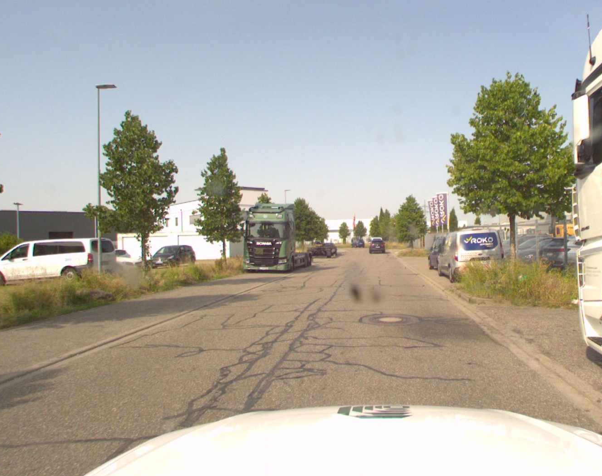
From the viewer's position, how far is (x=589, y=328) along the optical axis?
4568 millimetres

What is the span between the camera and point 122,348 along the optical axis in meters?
7.42

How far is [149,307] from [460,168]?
27.8 feet

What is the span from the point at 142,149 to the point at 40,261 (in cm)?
845

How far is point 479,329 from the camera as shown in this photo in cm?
705

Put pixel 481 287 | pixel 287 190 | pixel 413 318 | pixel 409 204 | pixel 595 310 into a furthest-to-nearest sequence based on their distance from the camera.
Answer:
pixel 287 190, pixel 409 204, pixel 481 287, pixel 413 318, pixel 595 310

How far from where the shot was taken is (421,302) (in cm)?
1037

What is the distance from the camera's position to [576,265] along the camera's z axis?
469 cm

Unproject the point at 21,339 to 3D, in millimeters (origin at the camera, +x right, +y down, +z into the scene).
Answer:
(-4647, 1697, 8328)

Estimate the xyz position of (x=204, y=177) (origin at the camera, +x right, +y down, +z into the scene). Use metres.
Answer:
(-4.73, -3.06, 23.65)

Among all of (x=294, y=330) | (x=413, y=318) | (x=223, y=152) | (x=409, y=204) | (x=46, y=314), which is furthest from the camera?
(x=409, y=204)

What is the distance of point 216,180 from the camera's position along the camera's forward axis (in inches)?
920

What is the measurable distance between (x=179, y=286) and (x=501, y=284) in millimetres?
11740

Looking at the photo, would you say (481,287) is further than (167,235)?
No

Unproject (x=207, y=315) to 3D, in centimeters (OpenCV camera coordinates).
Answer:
(-202, 172, 1042)

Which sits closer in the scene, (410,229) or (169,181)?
(169,181)

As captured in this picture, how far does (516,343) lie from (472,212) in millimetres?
5738

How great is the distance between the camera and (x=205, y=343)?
7.16 metres

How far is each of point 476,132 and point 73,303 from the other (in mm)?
11180

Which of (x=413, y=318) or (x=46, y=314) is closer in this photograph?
(x=413, y=318)

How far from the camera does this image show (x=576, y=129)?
4.18 m

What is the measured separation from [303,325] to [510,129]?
273 inches

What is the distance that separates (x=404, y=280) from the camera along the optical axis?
16495 millimetres
